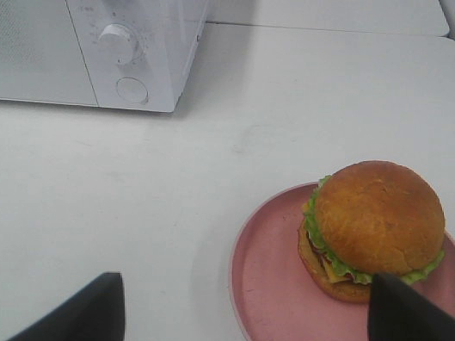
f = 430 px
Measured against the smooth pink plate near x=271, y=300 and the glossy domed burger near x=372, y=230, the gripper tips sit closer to the glossy domed burger.
